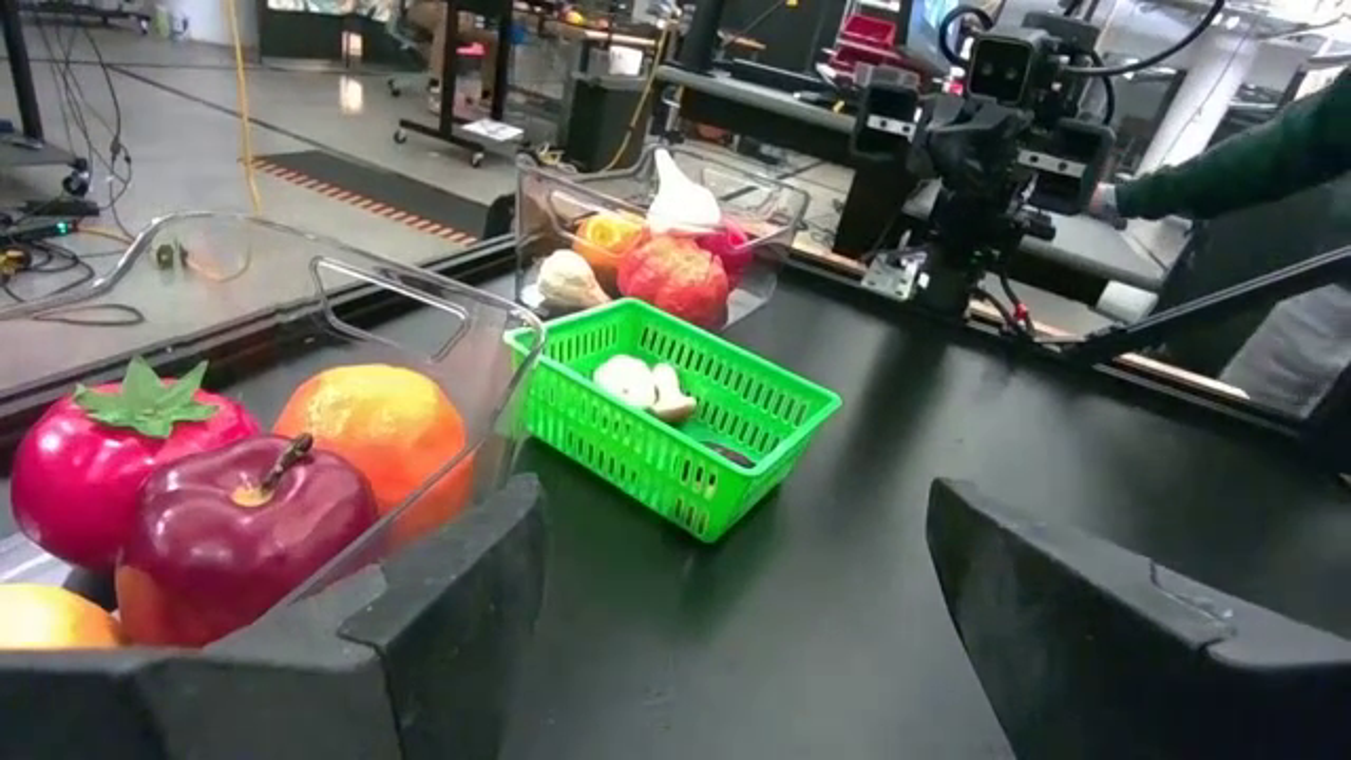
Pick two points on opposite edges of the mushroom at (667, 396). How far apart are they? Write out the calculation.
True span ≈ 3.5 cm
Endpoints: (651, 372), (682, 419)
Span in pixels = √((682 - 651)² + (419 - 372)²) = 56 px
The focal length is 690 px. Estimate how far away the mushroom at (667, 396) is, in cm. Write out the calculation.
Depth = focal length × true span / span in pixels = 690 × 3.5 / 56 = 43.1 cm
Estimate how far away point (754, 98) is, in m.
1.057
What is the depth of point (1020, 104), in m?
0.503
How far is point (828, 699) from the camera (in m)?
0.270
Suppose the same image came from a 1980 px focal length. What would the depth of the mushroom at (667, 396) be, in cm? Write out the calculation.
Depth = focal length × true span / span in pixels = 1980 × 3.5 / 56 = 123.8 cm
